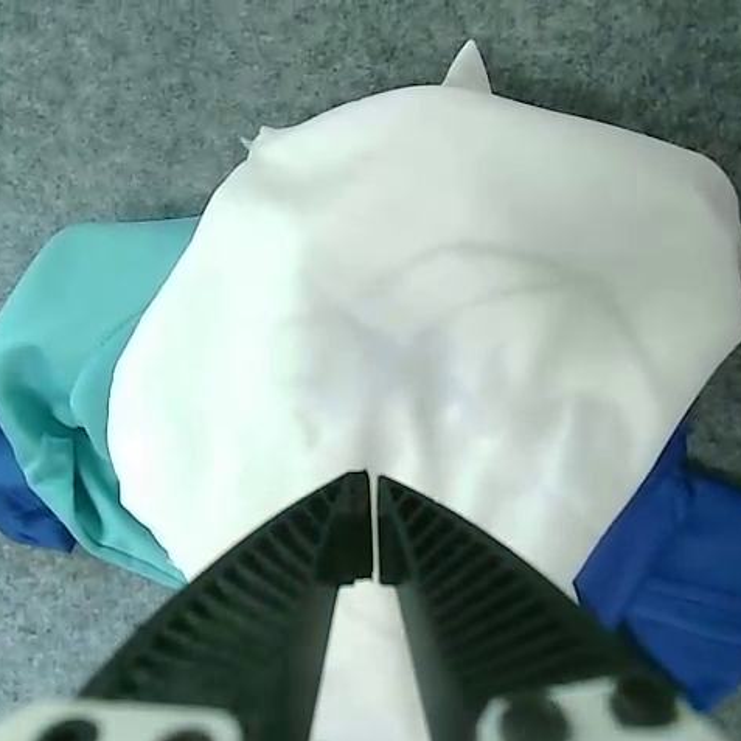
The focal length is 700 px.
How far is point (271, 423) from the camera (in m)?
0.197
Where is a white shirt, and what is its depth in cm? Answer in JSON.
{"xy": [445, 297], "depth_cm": 20.4}
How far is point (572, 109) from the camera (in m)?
0.258
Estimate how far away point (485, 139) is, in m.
0.203
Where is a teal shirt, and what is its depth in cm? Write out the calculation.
Position in the image: (48, 365)
Edges: (79, 542), (91, 224)
Apparent size = √((91 − 79)² + (542 − 224)²) = 318 px
Physical size ≈ 11.5 cm
Depth = focal length × physical size / apparent size = 700 × 11.5 / 318 = 25.3 cm
